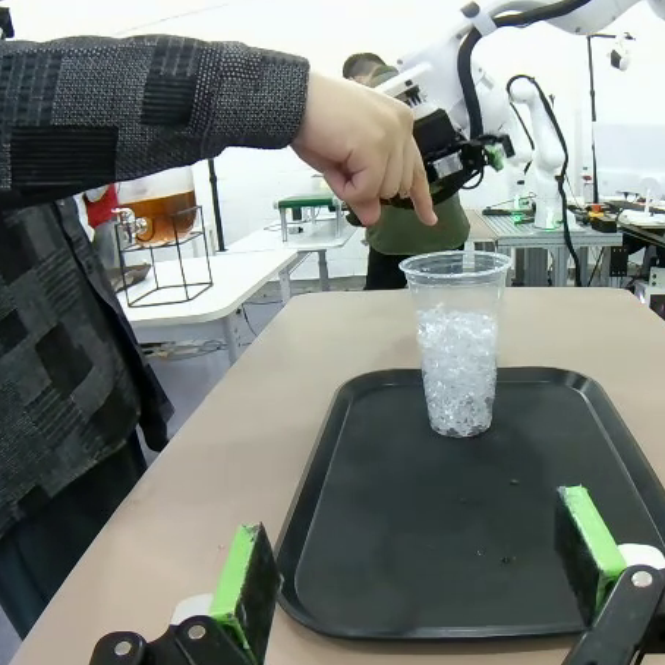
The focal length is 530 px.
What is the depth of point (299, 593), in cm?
29.7
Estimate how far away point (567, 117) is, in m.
3.003
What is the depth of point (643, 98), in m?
2.821
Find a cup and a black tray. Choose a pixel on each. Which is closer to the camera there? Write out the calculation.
Cup: at (456, 286), depth ~ 39.1 cm
Black tray: at (416, 536), depth ~ 34.2 cm
Comparison: 34.2 < 39.1
Closer to the camera: black tray
